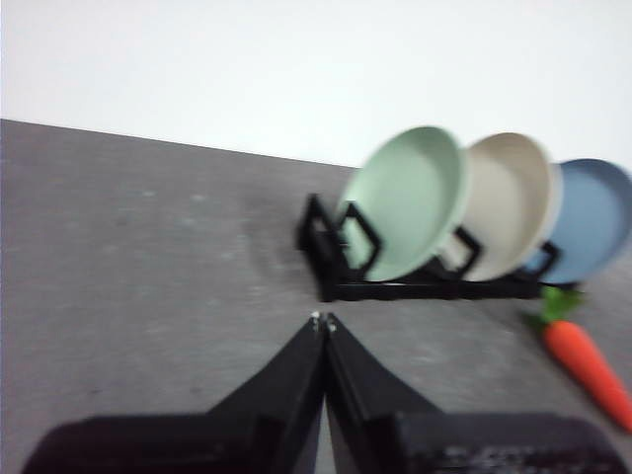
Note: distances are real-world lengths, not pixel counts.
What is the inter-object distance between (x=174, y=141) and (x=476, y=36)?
1.884 ft

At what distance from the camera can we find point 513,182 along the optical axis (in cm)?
57.2

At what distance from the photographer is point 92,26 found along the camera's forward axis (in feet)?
2.08

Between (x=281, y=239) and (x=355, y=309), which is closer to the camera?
(x=355, y=309)

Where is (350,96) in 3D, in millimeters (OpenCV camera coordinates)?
(49, -259, 822)

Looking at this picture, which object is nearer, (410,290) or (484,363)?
(484,363)

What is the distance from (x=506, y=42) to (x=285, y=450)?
94.1 centimetres

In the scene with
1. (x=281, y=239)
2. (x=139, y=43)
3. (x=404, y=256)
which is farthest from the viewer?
(x=139, y=43)

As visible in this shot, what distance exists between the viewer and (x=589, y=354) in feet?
1.62

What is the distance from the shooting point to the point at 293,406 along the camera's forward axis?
82mm

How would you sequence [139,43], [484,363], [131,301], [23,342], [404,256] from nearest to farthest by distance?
[23,342] < [131,301] < [484,363] < [404,256] < [139,43]

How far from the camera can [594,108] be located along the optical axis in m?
1.02

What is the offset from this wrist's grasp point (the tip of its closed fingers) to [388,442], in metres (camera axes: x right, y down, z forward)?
(0.008, 0.000, -0.075)

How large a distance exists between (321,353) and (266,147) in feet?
2.45

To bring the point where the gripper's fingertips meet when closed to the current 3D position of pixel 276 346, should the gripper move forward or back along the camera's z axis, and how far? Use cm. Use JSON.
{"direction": "forward", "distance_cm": 28.9}

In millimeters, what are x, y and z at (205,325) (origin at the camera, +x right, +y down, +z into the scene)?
(-110, 82, 419)

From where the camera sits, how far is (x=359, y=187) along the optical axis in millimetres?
616

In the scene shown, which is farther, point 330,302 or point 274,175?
point 274,175

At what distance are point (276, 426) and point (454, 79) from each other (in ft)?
2.95

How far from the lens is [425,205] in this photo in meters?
0.54

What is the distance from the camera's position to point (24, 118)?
671 millimetres

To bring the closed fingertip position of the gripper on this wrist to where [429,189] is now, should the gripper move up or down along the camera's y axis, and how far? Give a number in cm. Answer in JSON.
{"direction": "up", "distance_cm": 8.6}

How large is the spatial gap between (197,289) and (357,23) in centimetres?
53.5

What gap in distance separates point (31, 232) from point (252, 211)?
0.26 m

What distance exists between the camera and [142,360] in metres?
0.37

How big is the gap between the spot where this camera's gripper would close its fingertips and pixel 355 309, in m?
0.38

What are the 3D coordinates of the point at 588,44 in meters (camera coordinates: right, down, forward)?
(0.533, -0.389, 0.906)
